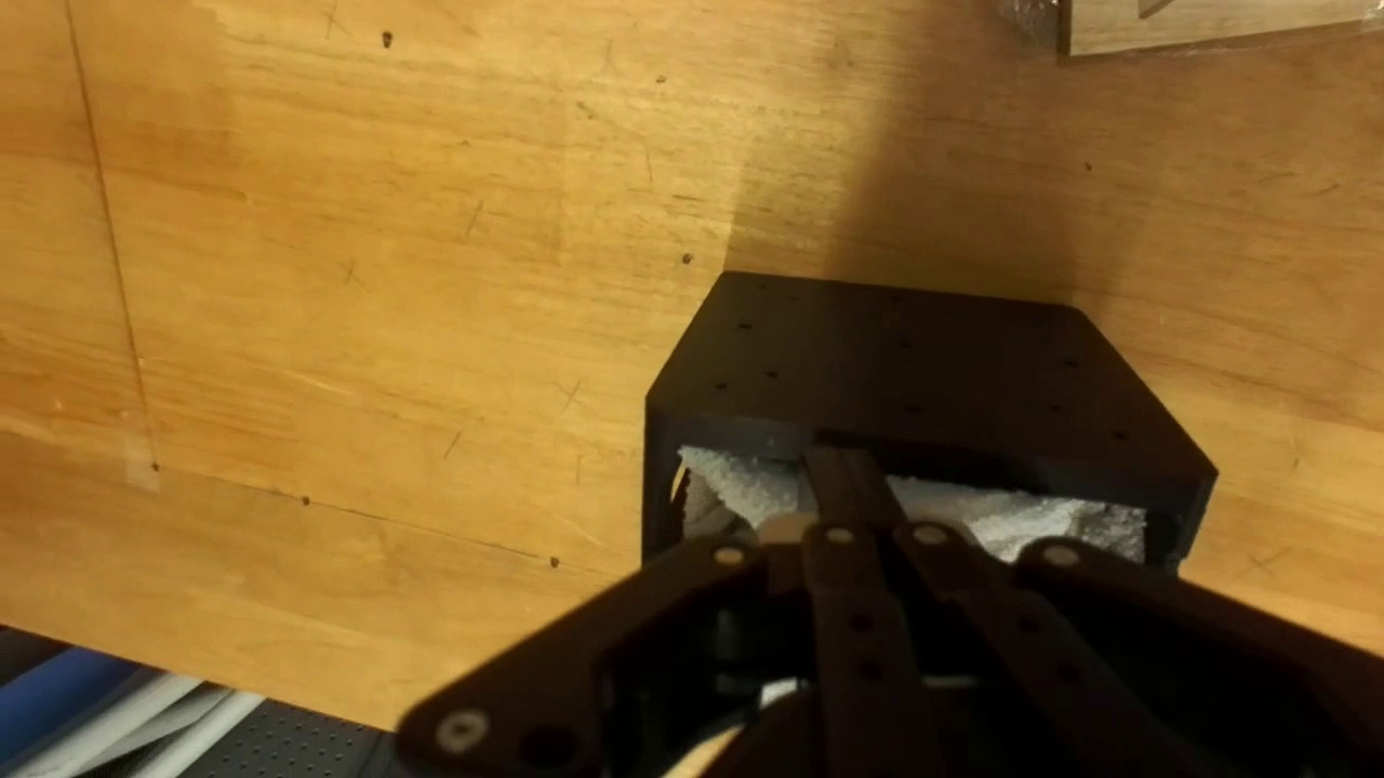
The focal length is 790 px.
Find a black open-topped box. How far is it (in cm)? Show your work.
Position in the image: (982, 387)
Edges: (646, 414), (1180, 427)
Size in pixels = √((1180 − 646)² + (427 − 414)²) = 534 px
Physical size ≈ 13.6 cm
Depth = focal length × physical size / size in pixels = 790 × 13.6 / 534 = 20.1 cm
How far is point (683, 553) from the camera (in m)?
0.12
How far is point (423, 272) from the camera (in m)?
0.34
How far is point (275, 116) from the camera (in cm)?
32.9
